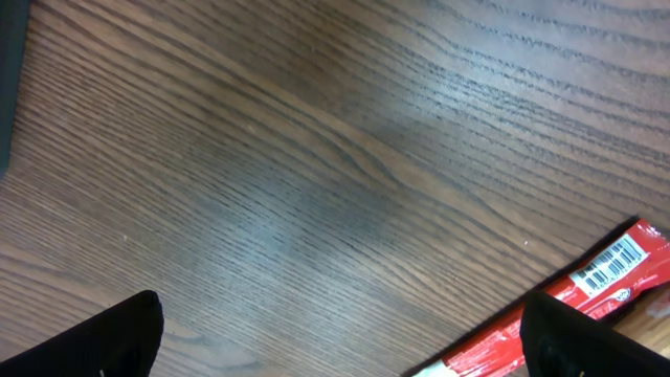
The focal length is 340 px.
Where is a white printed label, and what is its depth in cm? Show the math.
Position in the image: (615, 262)
Opposite edges: (580, 287), (637, 245)
Size in pixels = √((637 − 580)² + (287 − 245)²) = 71 px
Physical size ≈ 3.3 cm
Depth = focal length × physical size ÷ size in pixels = 340 × 3.3 ÷ 71 = 15.8 cm
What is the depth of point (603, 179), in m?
0.158
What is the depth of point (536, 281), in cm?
18.0
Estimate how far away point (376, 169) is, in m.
0.166
